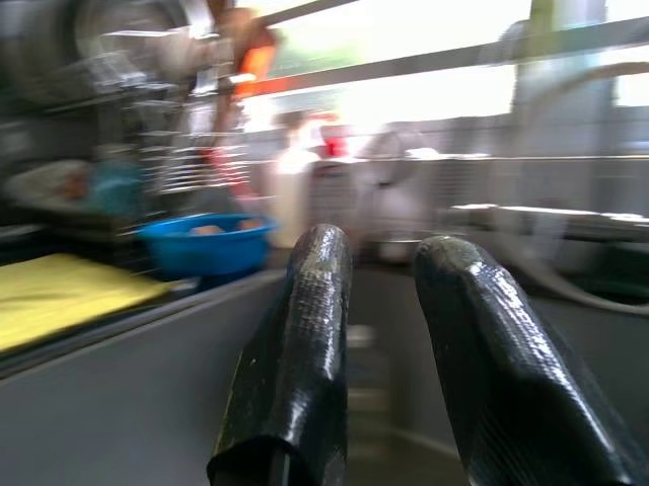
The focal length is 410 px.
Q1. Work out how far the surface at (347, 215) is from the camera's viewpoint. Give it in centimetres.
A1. 52 centimetres, roughly.

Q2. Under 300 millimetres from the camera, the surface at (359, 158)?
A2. Nope

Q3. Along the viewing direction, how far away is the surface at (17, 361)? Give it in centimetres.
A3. Maybe 28 centimetres.

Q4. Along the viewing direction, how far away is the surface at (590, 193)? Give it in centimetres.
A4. Looks like 40 centimetres.

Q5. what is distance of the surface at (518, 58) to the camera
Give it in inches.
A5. I'd estimate 17 inches.

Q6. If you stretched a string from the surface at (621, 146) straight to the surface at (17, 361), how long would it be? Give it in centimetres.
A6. They're about 53 centimetres apart.

